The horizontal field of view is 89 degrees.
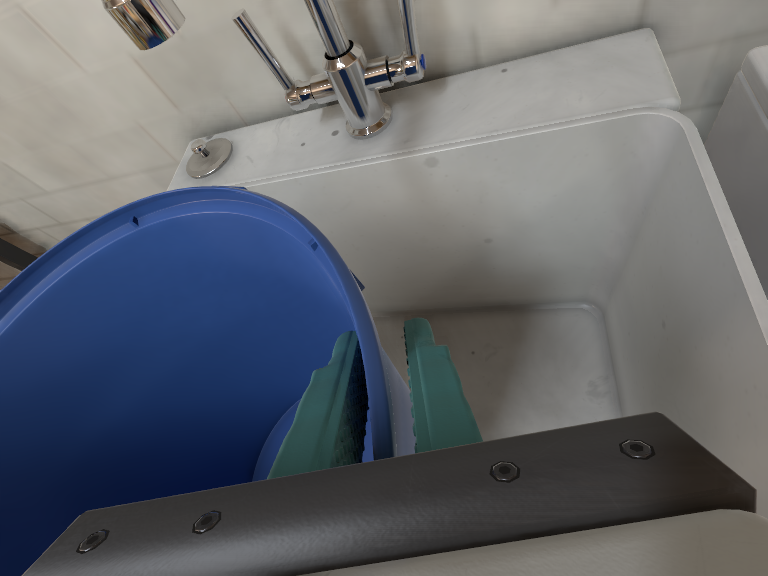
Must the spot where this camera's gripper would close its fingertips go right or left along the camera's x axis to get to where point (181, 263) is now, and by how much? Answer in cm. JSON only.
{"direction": "left", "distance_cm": 13.5}

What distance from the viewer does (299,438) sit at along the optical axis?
10.3 cm

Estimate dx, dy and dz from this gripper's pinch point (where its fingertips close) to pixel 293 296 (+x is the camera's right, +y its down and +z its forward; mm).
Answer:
(-66, -22, 93)

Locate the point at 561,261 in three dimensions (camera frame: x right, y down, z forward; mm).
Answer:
(226, -34, 496)

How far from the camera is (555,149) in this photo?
359 mm

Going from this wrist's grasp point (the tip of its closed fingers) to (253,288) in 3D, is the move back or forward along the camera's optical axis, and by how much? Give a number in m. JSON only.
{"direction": "forward", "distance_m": 0.096}

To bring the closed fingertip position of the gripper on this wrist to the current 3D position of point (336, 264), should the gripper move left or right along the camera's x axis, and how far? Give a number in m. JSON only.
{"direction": "left", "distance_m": 0.019}

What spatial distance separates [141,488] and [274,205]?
271 millimetres

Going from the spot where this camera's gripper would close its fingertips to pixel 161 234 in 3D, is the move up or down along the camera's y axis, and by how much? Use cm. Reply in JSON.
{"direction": "up", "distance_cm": 6.1}

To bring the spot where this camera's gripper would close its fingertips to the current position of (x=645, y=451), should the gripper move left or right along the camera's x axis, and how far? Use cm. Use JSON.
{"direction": "right", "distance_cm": 3.9}

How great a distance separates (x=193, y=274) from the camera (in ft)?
0.872

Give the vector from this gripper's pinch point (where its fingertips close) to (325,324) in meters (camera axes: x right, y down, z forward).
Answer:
(-0.047, 0.000, 0.120)

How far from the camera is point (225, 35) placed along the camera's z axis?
0.416m

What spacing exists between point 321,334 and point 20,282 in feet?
0.637

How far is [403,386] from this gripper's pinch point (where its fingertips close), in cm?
4.4

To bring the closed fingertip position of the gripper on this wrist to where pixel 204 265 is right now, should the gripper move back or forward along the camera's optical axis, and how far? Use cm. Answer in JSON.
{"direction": "forward", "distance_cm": 7.6}

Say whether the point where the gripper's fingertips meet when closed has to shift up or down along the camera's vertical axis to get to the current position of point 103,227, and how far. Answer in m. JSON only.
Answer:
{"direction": "up", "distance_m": 0.065}

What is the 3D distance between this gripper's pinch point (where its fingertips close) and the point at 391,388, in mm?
23

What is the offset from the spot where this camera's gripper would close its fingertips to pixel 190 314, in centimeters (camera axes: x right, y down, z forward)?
(-14.7, -0.8, 11.0)

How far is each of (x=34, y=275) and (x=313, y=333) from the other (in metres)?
0.184
